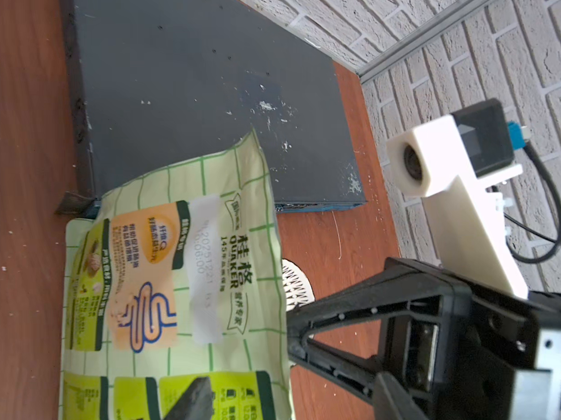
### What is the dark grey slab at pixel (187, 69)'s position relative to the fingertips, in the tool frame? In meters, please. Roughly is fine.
0.12 to the left; 0.07 up; 0.31 forward

